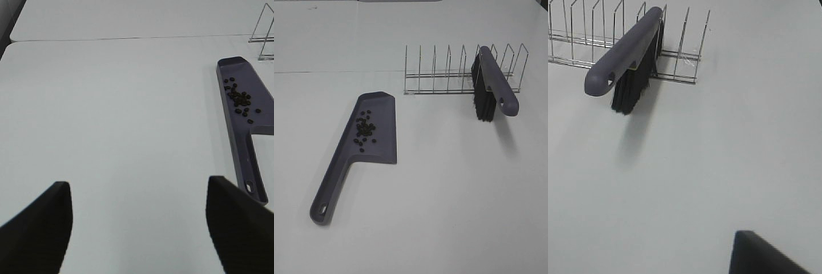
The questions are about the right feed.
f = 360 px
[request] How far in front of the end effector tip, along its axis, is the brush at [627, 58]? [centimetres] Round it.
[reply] approx. 36 cm
